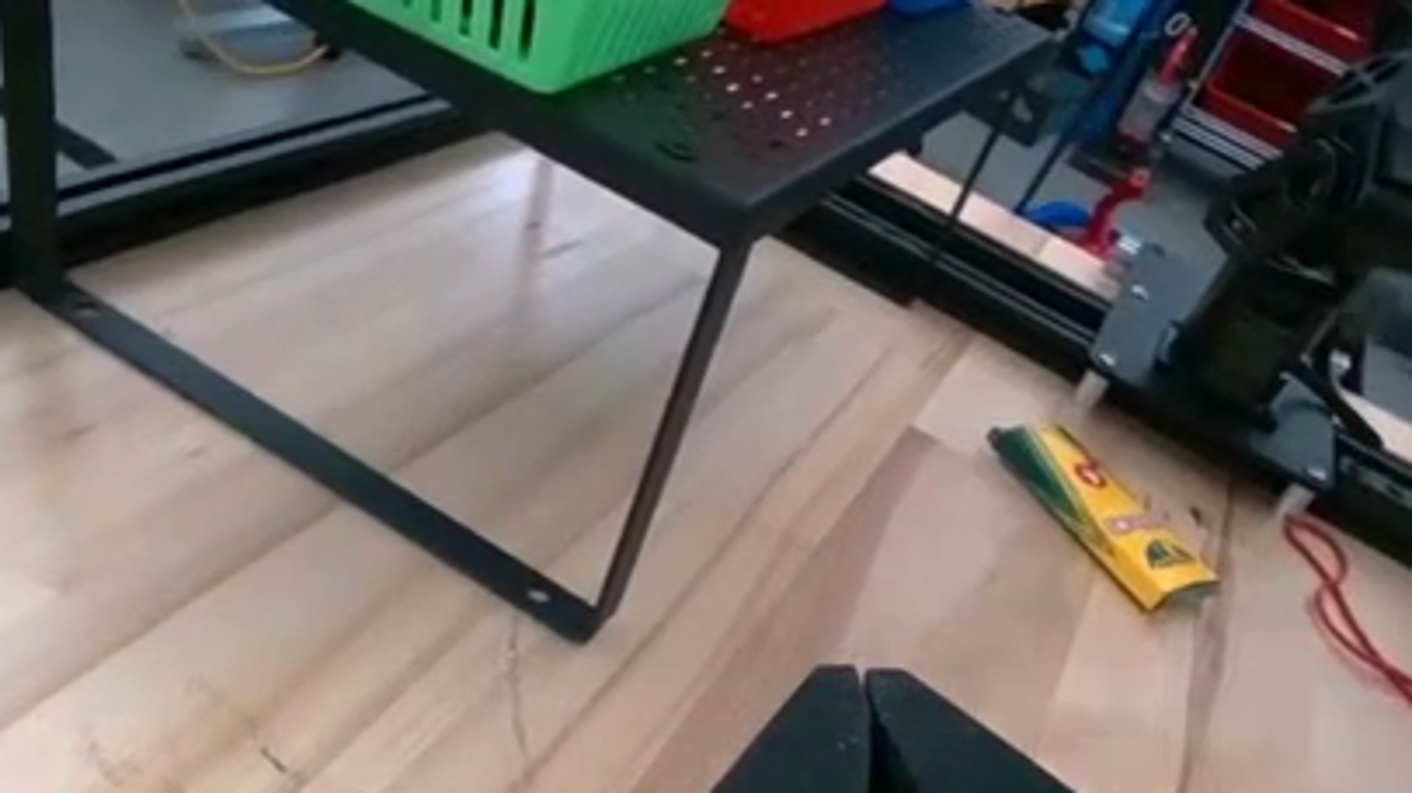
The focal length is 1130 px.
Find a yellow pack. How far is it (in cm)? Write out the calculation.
Location: (1138, 544)
Edge pixels: (1017, 428), (1187, 597)
Size in the image = √((1187 − 1017)² + (597 − 428)²) = 240 px
Real size ≈ 9.8 cm
Depth = focal length × real size ÷ size in the image = 1130 × 9.8 ÷ 240 = 46.1 cm
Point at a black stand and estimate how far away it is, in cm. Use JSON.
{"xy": [735, 126], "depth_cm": 26.5}
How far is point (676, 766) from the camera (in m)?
0.29
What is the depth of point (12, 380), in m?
0.32
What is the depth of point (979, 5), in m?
0.47
